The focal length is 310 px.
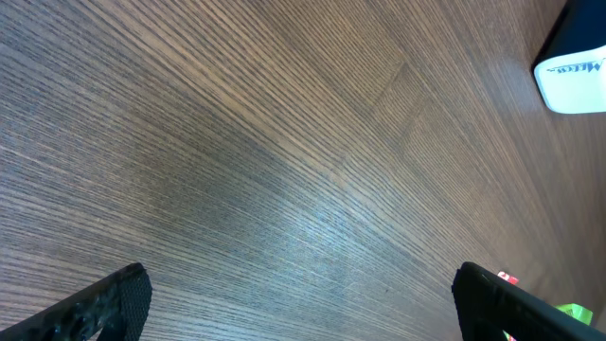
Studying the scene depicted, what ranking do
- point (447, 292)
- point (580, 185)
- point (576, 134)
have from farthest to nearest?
point (580, 185), point (576, 134), point (447, 292)

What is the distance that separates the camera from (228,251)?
16.5cm

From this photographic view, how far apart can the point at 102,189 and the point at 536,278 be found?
542mm

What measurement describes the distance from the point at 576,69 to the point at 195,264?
344 mm

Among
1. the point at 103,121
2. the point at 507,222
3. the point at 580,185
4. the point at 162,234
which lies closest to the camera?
the point at 103,121

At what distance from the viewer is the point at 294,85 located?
16.3cm

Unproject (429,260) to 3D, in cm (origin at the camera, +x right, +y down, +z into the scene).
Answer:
(11.3, 8.0, 27.4)

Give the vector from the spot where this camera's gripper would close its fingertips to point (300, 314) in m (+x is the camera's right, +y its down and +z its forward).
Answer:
(-0.001, 0.062, 0.109)

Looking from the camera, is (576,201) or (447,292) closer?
(447,292)

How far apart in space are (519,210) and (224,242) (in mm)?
349

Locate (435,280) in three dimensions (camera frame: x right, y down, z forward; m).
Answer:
(0.124, 0.103, 0.288)

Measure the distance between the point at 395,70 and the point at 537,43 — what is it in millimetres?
193

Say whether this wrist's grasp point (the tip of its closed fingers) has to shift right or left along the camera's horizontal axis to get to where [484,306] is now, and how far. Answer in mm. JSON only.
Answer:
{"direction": "right", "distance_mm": 48}

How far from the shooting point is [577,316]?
42.5 cm

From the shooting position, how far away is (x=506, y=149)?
303 mm

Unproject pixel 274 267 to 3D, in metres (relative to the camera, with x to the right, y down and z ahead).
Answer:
(-0.018, 0.057, 0.183)

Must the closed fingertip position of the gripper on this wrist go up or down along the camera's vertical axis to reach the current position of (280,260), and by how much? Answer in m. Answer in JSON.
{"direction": "down", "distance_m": 0.020}

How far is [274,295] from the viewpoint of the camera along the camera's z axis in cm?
18.8

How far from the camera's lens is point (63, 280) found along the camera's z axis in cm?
12.7

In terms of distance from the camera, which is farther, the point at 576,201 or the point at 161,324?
the point at 576,201

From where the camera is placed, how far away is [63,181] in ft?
0.392

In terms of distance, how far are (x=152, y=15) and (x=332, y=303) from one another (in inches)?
7.92

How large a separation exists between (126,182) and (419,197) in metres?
0.204

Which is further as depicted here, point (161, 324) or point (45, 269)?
point (161, 324)

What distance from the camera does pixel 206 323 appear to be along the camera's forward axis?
0.168 m

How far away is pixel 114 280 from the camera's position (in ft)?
0.260

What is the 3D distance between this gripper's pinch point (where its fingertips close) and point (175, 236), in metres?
0.080
